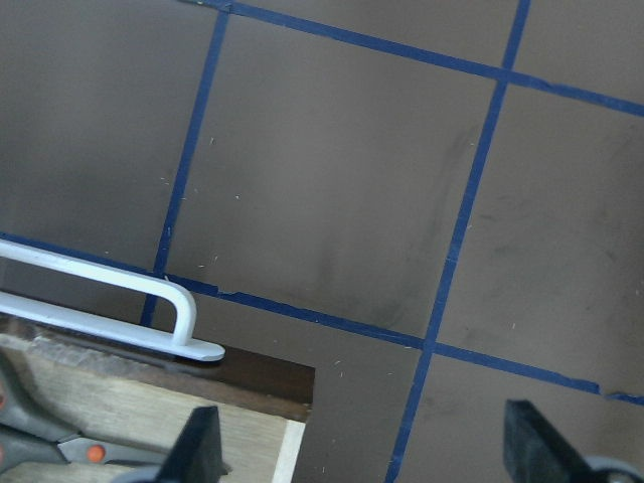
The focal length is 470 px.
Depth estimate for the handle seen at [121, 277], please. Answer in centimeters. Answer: 25.3 cm or so.
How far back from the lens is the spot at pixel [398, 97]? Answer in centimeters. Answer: 39.1 cm, roughly.
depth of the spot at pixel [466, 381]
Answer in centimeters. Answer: 40.4 cm, roughly.
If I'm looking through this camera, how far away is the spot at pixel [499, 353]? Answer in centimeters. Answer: It's 40.2 cm away.
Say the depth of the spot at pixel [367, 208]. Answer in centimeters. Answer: I'd say 39.7 cm.
